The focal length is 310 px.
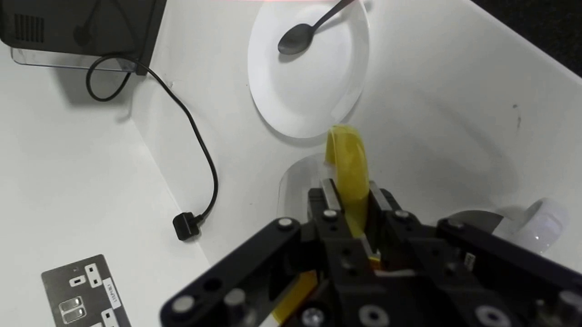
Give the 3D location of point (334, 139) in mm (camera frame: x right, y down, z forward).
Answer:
(26, -13, 166)

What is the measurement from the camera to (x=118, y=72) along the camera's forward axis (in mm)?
678

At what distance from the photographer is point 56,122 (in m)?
0.66

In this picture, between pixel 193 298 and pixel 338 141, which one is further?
pixel 338 141

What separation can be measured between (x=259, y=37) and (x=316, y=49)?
0.300 feet

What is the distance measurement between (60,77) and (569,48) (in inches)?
48.64

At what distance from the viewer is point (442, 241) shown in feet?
0.34

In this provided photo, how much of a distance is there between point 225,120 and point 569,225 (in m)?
0.43

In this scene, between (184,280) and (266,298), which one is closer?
(266,298)

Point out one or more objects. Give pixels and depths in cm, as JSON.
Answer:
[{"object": "plate", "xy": [313, 95], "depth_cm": 38.0}]

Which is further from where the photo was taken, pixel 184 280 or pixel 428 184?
pixel 184 280

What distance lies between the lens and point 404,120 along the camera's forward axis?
12.33 inches

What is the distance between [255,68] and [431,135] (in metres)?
0.25

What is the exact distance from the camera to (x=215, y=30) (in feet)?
1.63

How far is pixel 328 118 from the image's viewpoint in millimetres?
361

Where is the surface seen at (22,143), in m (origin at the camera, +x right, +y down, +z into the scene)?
(-0.500, -0.037, 0.591)

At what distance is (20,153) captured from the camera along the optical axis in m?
0.57

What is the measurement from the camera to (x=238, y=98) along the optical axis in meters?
0.48
